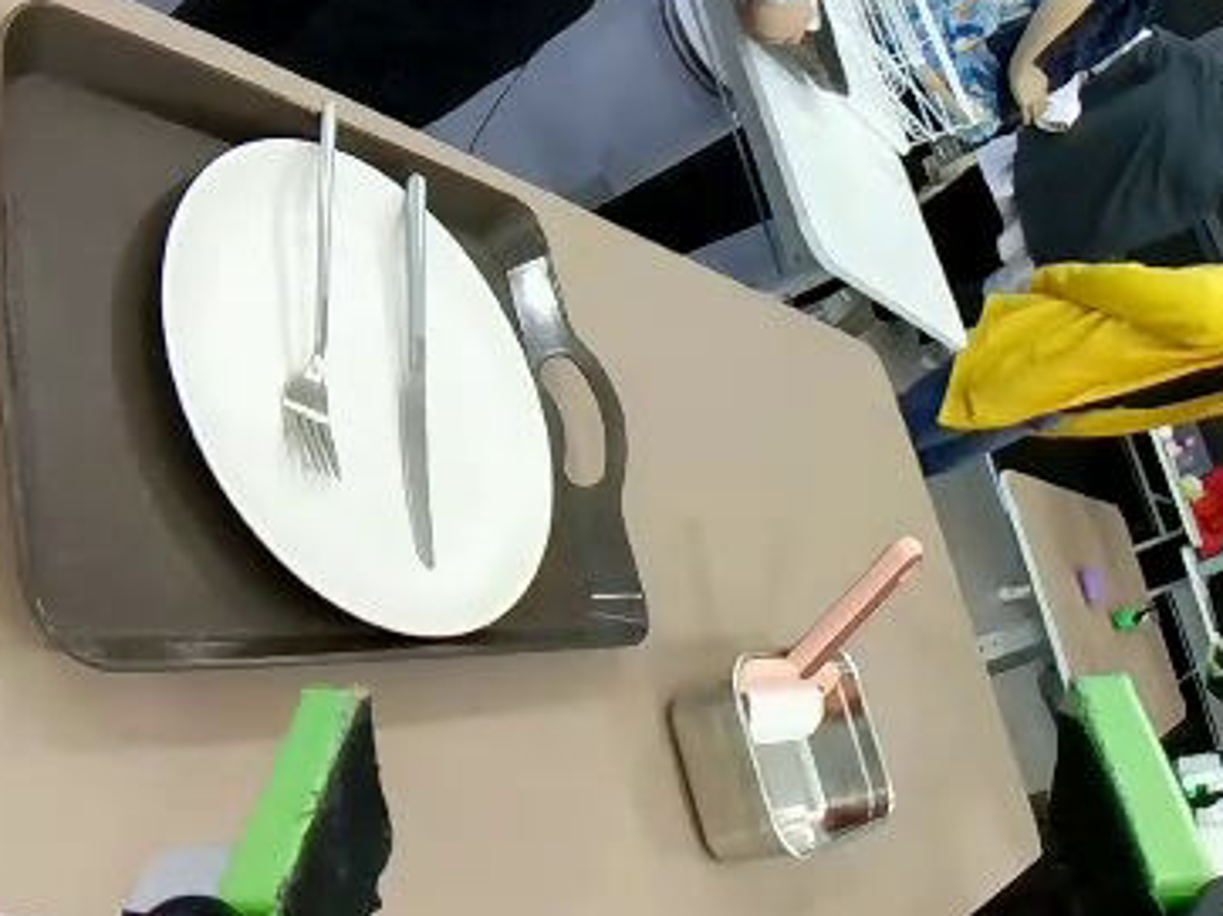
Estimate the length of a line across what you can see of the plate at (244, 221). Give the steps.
Actual size: about 25.0 cm
Edges: (236, 149), (475, 627)
Size in the image = sqrt((475 - 236)^2 + (627 - 149)^2) = 534 px
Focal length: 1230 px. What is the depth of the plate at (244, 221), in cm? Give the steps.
Depth = focal length * actual size / size in the image = 1230 * 25.0 / 534 = 57.6 cm
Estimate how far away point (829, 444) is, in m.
1.11
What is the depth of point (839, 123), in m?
1.70
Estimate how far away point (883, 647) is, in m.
1.03
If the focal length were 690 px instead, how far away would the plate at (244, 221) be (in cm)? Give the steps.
Depth = focal length * actual size / size in the image = 690 * 25.0 / 534 = 32.3 cm
